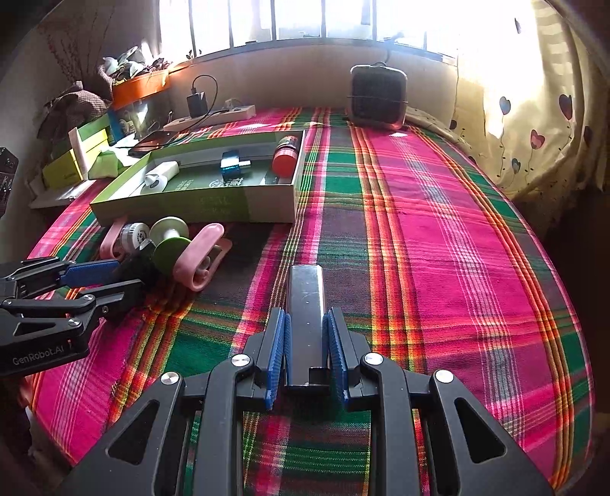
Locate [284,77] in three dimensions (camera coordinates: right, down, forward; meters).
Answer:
(-0.053, -0.505, 0.524)

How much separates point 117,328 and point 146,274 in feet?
0.15

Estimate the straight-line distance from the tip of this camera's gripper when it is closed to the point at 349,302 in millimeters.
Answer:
29

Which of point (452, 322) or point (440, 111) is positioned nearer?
point (452, 322)

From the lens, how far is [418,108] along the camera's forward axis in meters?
0.50

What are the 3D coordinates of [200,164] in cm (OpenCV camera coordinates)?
(-14.6, -13.0, 29.3)

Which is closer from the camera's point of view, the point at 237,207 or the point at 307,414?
the point at 307,414

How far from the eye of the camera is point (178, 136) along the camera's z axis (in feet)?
1.53

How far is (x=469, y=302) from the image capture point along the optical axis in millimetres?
129

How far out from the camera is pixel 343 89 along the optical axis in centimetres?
52.2

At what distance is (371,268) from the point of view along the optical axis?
154 millimetres

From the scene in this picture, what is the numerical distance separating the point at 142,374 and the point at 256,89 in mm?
725

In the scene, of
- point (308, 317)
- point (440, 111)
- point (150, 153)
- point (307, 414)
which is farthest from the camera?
point (440, 111)

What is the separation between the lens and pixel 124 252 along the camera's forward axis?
0.17 meters

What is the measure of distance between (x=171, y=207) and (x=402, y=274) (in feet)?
0.64

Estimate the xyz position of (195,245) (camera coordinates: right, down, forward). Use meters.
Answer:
(-0.071, -0.007, 0.143)

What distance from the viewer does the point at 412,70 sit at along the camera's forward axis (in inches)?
17.06

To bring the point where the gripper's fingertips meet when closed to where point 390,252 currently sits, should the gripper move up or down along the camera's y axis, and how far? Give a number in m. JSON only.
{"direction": "up", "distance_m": 0.039}

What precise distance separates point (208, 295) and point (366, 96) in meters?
0.44

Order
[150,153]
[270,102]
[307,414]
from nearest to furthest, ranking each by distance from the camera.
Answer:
[307,414] < [150,153] < [270,102]

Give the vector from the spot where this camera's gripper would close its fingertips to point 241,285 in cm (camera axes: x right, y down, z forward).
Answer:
(-4.1, -1.7, 2.0)

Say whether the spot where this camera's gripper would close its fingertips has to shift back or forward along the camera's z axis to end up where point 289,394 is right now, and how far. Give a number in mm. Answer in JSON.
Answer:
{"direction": "back", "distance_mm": 33}

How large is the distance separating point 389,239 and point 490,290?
0.09m

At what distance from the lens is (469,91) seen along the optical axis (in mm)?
376

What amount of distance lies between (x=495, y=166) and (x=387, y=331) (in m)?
0.53

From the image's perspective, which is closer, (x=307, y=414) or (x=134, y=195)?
(x=307, y=414)

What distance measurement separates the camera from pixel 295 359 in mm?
102
